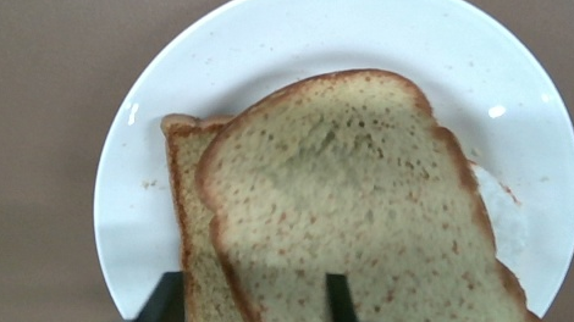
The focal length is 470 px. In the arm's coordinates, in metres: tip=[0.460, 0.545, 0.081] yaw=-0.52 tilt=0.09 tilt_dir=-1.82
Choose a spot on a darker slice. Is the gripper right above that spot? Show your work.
Darker slice: at (200, 249)
Spot straight below the gripper: (259, 266)
Error right in the picture ≈ -0.025 m
Error up in the picture ≈ 0.001 m
Picture right, in the arm's axes = (cos(yaw), sin(yaw)) = (cos(-0.52), sin(-0.52)) = (0.868, -0.497)
Picture up, in the arm's axes = (-sin(yaw), cos(yaw)) = (0.497, 0.868)
Move = error right · picture right + error up · picture up = -0.025 · (0.868, -0.497) + 0.001 · (0.497, 0.868) = (-0.021, 0.013) m
Goal = tip + move = (0.460, 0.545) + (-0.021, 0.013) = (0.439, 0.558) m
Length of the move = √((-0.021)² + 0.013²) = 0.025 m
Lined up (within 0.02 m)? 0.025 ≥ 0.02, so no
